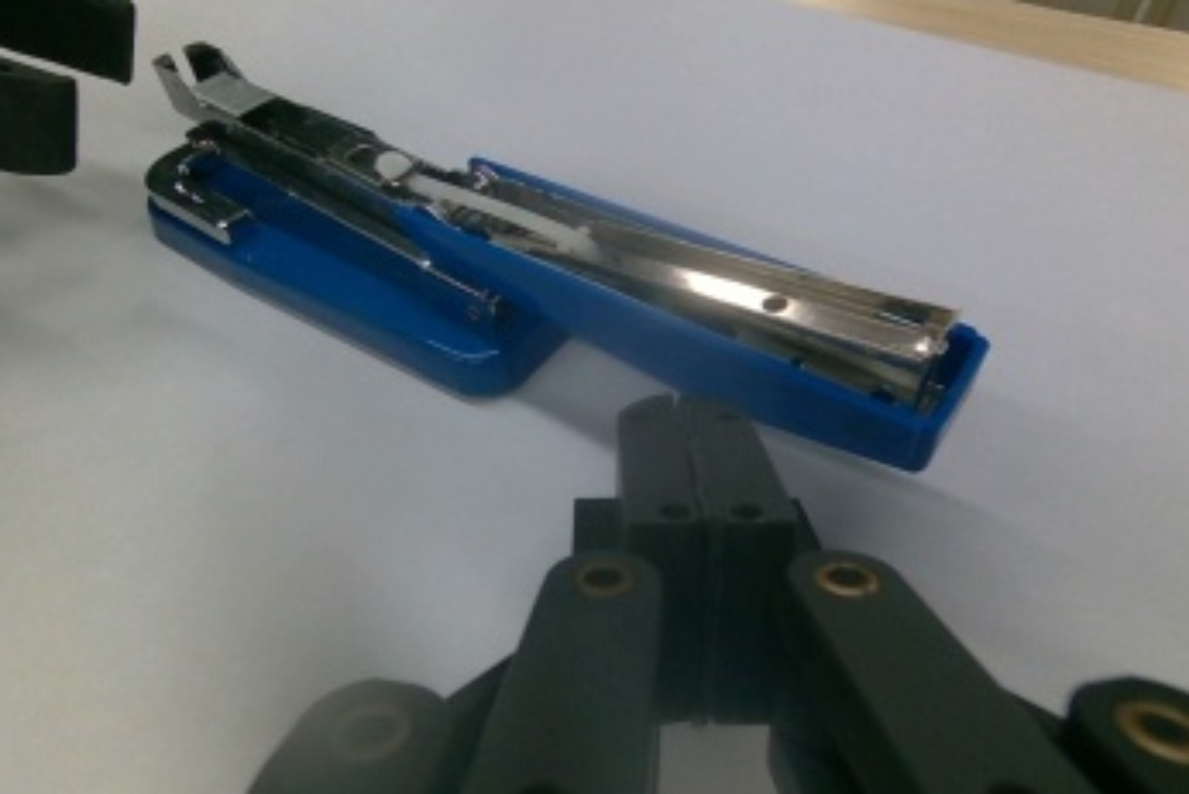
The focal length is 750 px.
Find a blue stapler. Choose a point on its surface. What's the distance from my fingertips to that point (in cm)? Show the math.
Where the fingertips would meet: at (669, 454), depth ≈ 11.2 cm
Blue stapler: at (458, 266), depth ≈ 15.6 cm
Ahead = object depth - fingertip depth = 15.6 - 11.2 = 4.4 cm
Right of the fingertips ≈ -4.0 cm
Down from the fingertips ≈ -3.7 cm
Distance = √(ahead² + right² + down²) = √(4.4² + (-4.0)² + (-3.7)²) = 7.0 cm
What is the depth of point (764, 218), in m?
0.20
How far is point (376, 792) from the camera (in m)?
0.05
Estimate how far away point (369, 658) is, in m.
0.12
